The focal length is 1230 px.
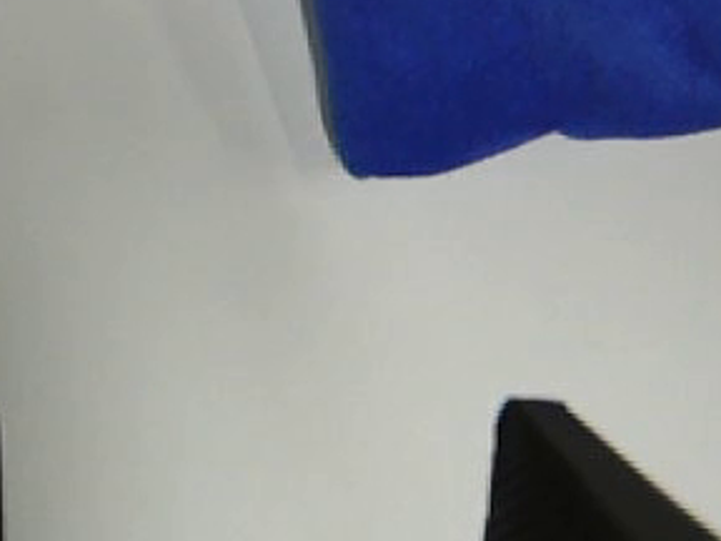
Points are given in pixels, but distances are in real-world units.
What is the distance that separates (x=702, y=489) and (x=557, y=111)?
0.141 m

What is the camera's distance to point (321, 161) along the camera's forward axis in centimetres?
37.4

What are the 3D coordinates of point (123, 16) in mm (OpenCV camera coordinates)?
(-69, -74, 352)

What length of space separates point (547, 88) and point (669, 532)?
0.864ft

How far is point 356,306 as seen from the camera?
0.378m

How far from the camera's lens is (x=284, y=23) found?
369 mm

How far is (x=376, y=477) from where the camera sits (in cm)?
38.1

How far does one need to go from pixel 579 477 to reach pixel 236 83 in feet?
0.905

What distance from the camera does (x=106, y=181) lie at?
35.2cm

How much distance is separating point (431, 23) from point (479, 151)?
40 millimetres

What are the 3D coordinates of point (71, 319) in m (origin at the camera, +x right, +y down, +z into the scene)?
(-0.082, 0.014, 0.349)

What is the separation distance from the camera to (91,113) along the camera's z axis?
0.350 metres

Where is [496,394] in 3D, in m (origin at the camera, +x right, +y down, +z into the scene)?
(0.042, 0.038, 0.394)

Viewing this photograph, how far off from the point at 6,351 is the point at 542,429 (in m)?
0.258

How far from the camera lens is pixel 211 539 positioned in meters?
0.364

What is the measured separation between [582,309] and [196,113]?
13.8 cm

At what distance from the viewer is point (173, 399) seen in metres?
0.359

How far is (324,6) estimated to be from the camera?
349mm
